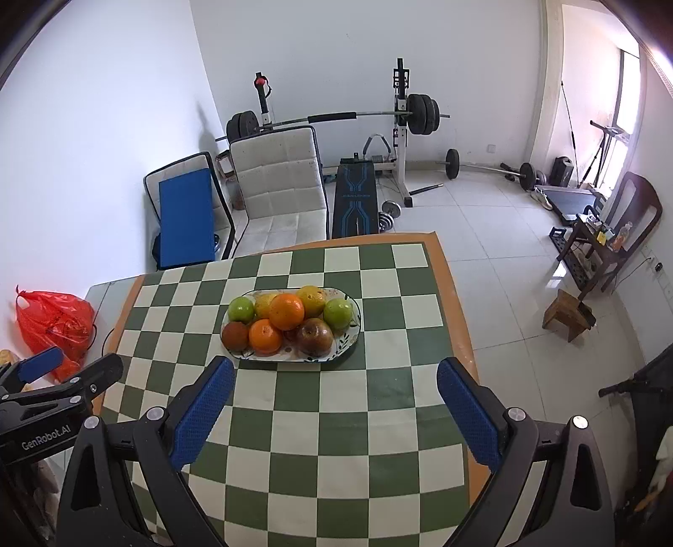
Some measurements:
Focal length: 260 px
the spot at pixel 174,94 observed depth:
4.0 feet
front-most of the spot at pixel 483,293, the spot at pixel 354,142:
the spot at pixel 483,293
the spot at pixel 221,84 distance from viewpoint:
5.5 feet
estimated depth of the spot at pixel 167,126:
4.1 feet
foreground pick, the spot at pixel 427,142 vs the spot at pixel 378,251:
the spot at pixel 378,251
range the spot at pixel 354,142 to the spot at pixel 174,94:
5.6 feet
